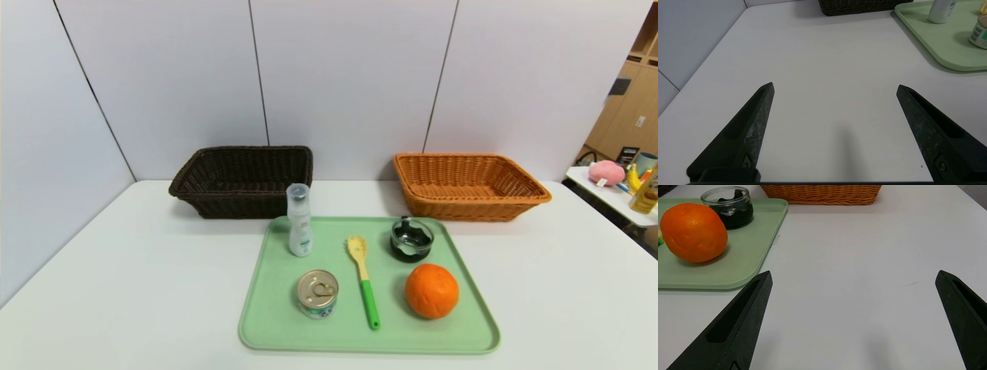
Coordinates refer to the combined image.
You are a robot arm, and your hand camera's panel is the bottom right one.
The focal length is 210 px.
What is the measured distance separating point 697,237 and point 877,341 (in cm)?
24.1

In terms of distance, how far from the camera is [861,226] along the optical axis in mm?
366

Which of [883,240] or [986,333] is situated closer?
[986,333]

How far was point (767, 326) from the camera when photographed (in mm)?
220

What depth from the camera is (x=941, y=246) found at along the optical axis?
1.035ft

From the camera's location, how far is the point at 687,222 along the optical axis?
0.26 meters

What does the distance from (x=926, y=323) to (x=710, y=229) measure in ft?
0.91

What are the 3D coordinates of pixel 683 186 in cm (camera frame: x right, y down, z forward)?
(-34.8, -22.8, 56.4)

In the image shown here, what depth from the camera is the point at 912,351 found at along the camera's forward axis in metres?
0.19

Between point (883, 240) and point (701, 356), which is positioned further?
point (883, 240)

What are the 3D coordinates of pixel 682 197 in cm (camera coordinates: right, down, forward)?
(-31.7, -18.1, 50.8)

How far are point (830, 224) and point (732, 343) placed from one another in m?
0.33

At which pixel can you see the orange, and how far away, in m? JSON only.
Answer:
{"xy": [693, 233], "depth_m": 0.265}

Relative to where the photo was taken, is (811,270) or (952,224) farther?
(952,224)

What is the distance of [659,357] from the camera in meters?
0.20

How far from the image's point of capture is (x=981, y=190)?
1085 millimetres

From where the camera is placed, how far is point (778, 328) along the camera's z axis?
8.55 inches

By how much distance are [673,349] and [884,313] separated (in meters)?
0.21
